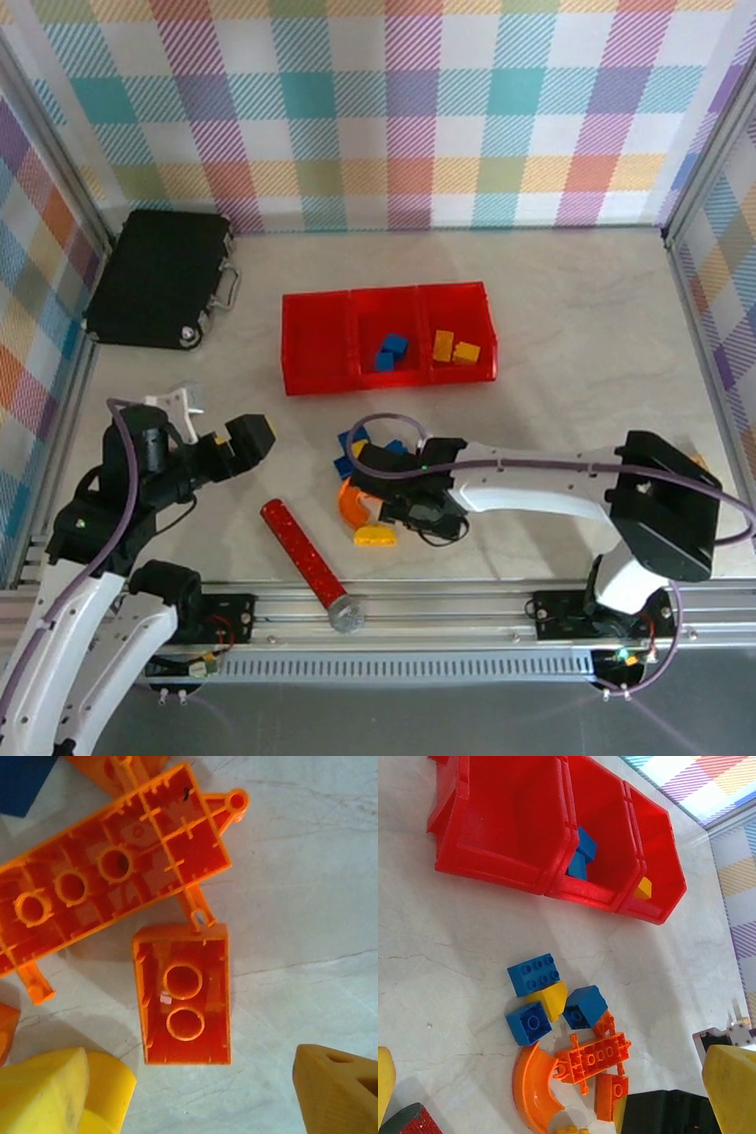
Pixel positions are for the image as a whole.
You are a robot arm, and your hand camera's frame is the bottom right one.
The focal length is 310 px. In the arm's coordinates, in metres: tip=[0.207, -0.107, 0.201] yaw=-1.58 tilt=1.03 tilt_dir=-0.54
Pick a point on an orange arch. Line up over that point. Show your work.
Orange arch: pixel (532, 1092)
Where the gripper would land: (383, 1065)
Offset right in the picture: about 0.129 m
Offset up in the picture: about -0.023 m
Picture right, in the arm's axes = (cos(yaw), sin(yaw)) = (cos(-1.58), sin(-1.58)) = (-0.009, -1.000)
Picture up, in the arm's axes = (-sin(yaw), cos(yaw)) = (1.000, -0.009)
Move = offset right * picture right + offset up * picture up = 0.129 * (-0.009, -1.000) + (-0.023) * (1.000, -0.009) = (-0.024, -0.129) m
Goal = tip + move = (0.207, -0.107) + (-0.024, -0.129) = (0.183, -0.236) m
Distance to move = sqrt((-0.024)^2 + (-0.129)^2) = 0.131 m
Lined up already (within 0.02 m)? 0.131 >= 0.02, so no
